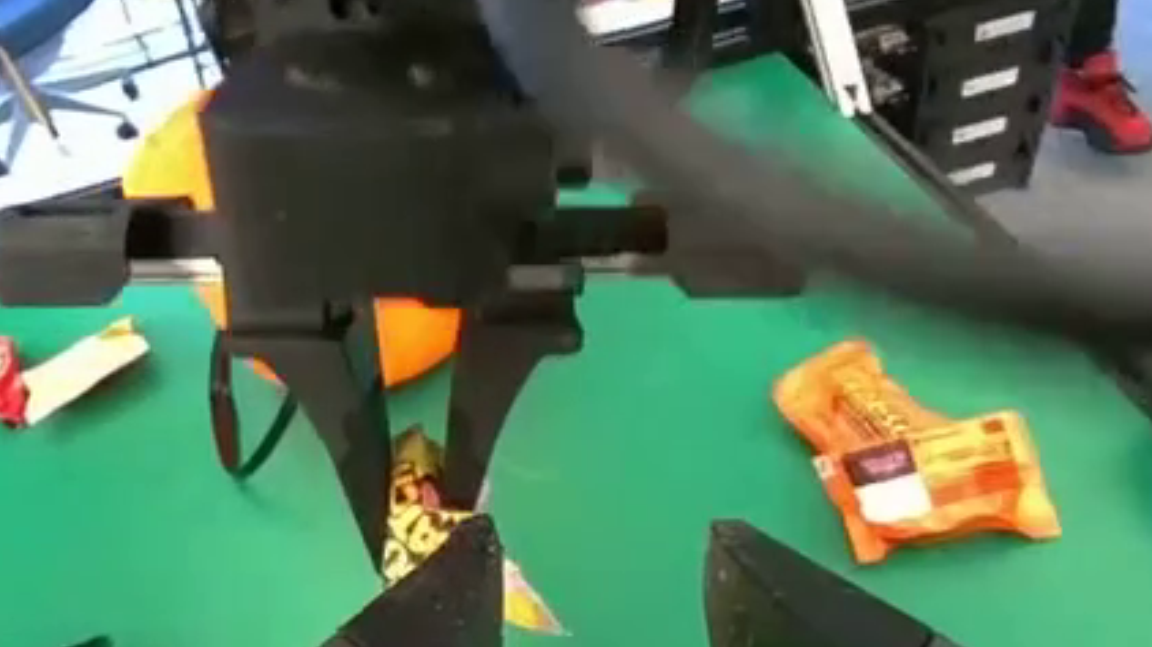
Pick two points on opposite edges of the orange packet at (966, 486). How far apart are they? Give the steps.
Physical size ≈ 8.0 cm
Edge pixels: (841, 512), (1042, 471)
Size in pixels = √((1042 − 841)² + (512 − 471)²) = 205 px
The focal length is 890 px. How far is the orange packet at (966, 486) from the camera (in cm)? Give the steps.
Distance from the camera = focal length × physical size ÷ size in pixels = 890 × 8.0 ÷ 205 = 34.7 cm
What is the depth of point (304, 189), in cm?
13.9
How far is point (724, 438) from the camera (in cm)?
42.0
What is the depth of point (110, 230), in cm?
19.0
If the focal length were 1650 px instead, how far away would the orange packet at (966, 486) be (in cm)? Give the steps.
Distance from the camera = focal length × physical size ÷ size in pixels = 1650 × 8.0 ÷ 205 = 64.4 cm
